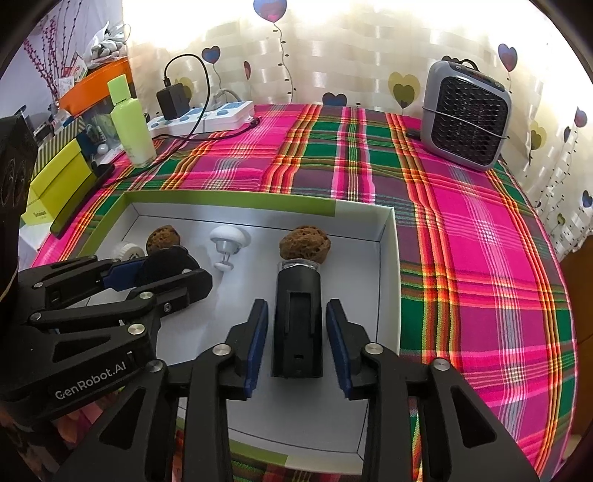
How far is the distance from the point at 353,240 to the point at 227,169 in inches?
6.12

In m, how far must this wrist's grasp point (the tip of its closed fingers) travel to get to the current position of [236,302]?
0.041

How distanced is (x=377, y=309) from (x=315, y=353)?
0.168 ft

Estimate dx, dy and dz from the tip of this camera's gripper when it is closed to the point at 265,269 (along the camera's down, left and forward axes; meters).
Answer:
(-0.022, 0.021, 0.025)

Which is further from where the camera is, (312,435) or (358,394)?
(312,435)

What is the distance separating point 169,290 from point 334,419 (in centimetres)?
11.5

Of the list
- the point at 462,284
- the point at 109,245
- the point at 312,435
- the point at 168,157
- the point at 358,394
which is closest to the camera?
the point at 358,394

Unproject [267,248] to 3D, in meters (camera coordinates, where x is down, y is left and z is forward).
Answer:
(0.000, 0.020, 0.164)

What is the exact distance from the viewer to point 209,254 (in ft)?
0.541

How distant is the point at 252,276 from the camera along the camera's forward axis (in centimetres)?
15.2

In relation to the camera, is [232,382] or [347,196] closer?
[232,382]

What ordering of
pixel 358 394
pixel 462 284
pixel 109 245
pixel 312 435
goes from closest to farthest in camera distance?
pixel 358 394, pixel 312 435, pixel 462 284, pixel 109 245

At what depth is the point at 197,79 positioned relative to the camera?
1.252 feet

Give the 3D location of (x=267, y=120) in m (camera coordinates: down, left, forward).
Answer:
(-0.204, 0.043, 0.320)

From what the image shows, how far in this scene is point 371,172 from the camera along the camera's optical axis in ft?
0.706

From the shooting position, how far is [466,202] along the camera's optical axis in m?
0.186

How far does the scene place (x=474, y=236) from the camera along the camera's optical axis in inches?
6.26

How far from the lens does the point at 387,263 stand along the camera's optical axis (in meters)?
0.130

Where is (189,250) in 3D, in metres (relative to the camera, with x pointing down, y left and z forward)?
(0.001, 0.084, 0.169)

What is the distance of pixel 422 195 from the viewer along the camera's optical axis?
19.3 centimetres

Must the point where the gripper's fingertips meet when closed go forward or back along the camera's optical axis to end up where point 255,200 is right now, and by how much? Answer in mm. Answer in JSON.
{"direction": "forward", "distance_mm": 25}

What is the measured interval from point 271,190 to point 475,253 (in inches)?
7.54

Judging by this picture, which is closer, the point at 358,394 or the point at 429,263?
the point at 358,394

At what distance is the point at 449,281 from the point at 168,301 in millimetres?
181

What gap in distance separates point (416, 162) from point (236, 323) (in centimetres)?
25.3

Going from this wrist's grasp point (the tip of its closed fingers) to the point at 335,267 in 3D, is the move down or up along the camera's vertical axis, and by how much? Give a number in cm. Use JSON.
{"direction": "up", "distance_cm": 2.4}

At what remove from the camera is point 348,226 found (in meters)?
0.154
